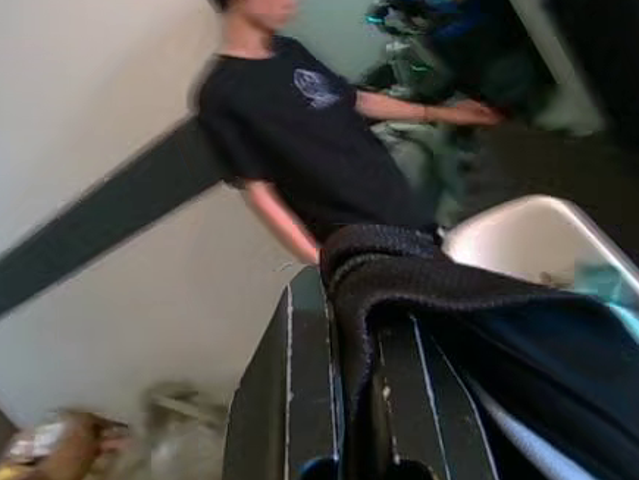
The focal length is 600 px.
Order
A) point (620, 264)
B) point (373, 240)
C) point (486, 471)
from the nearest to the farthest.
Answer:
point (486, 471) → point (373, 240) → point (620, 264)

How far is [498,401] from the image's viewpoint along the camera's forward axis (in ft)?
0.30

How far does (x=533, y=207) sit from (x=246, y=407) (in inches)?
39.80

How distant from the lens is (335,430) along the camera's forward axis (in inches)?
2.72

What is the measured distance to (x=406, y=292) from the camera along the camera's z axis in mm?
89

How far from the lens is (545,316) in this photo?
0.323 feet

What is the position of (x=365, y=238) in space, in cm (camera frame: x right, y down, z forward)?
(0.8, 0.0, 10.3)

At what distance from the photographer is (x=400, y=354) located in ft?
0.27

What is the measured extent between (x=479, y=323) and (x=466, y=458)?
25mm

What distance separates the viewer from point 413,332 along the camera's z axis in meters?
0.09

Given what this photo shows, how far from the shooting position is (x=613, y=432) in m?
0.10

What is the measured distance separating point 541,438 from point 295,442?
44 mm

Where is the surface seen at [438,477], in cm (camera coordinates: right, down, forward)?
(1.3, 2.5, 6.6)

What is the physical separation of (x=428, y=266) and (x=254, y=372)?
0.03 metres

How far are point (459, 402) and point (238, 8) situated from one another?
1140mm

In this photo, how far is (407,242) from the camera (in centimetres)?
10.3

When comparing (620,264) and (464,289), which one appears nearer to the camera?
(464,289)

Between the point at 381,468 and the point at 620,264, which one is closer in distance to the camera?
the point at 381,468

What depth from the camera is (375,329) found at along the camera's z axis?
85 millimetres

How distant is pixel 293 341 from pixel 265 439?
0.61 inches

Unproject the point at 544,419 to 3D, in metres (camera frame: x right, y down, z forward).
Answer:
(0.034, 0.027, 0.093)

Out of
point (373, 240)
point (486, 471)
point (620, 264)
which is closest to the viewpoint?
point (486, 471)
